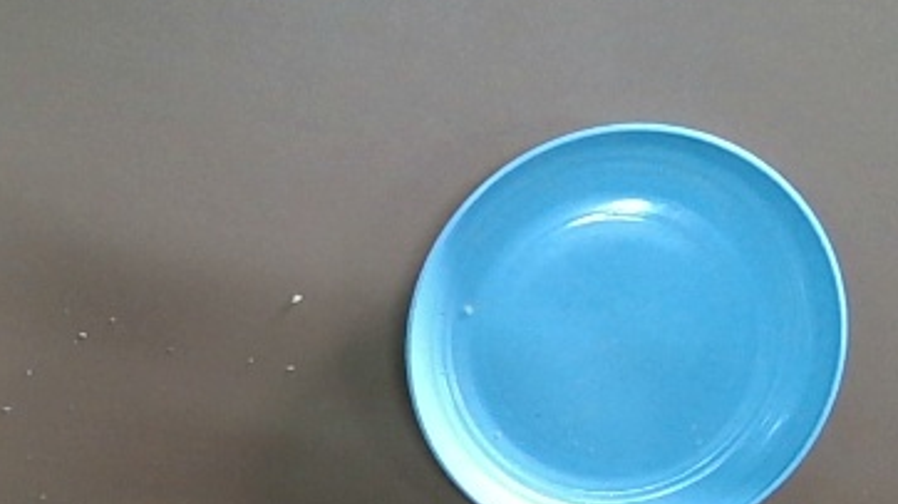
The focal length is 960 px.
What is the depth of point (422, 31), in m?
0.424
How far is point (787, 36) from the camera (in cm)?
42.4
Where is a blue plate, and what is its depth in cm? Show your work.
Position in the image: (628, 333)
Edge pixels: (408, 338), (844, 338)
Apparent span = 844 − 408 = 436 px
Actual span ≈ 19.6 cm
Depth = focal length × actual span / apparent span = 960 × 19.6 / 436 = 43.2 cm
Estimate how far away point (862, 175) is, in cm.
43.7
